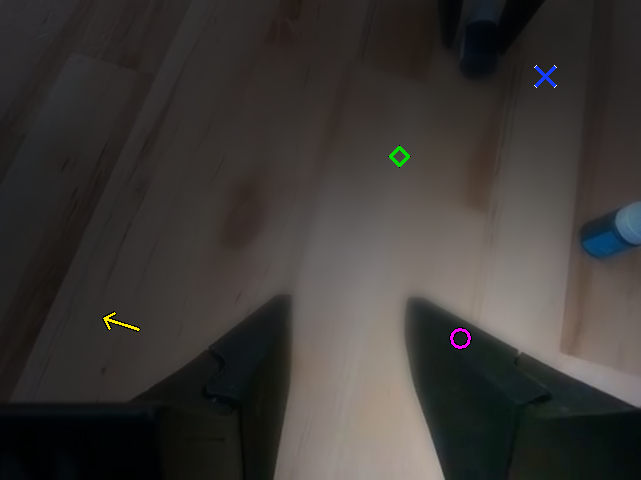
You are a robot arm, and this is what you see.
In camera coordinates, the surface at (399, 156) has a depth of 217 mm.
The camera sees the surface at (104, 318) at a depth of 180 mm.
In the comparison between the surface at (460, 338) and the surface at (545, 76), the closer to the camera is the surface at (460, 338).
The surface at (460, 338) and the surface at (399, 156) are 149 mm apart.
